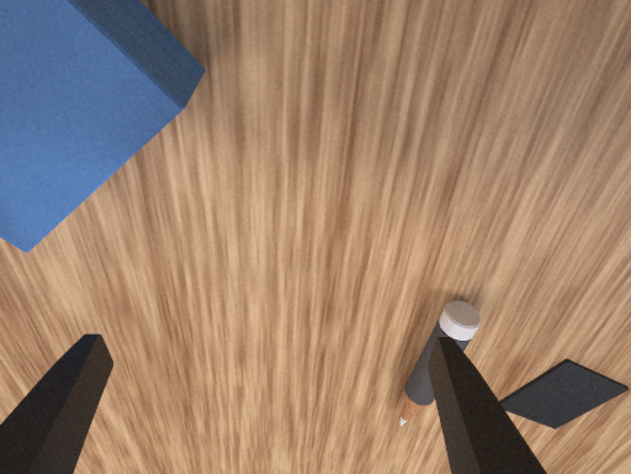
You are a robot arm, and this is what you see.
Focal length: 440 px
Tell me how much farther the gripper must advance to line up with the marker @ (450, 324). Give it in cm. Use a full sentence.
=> The approach-axis offset between the TCP and the marker @ (450, 324) is 5.6 centimeters.
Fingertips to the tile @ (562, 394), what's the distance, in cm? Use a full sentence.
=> Right now, the tile @ (562, 394) is 23.6 centimeters from the gripper tips.
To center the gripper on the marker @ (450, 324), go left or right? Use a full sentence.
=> Aligning the TCP with the marker @ (450, 324) requires a shift to the right.
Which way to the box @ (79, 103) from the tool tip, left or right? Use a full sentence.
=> In this image, the box @ (79, 103) sits on the gripper's left.
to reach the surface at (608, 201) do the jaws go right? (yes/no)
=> Yes
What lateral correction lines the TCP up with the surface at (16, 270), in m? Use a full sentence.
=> For the fingers to line up with the surface at (16, 270), the hand should shift 0.132 meters to the left.
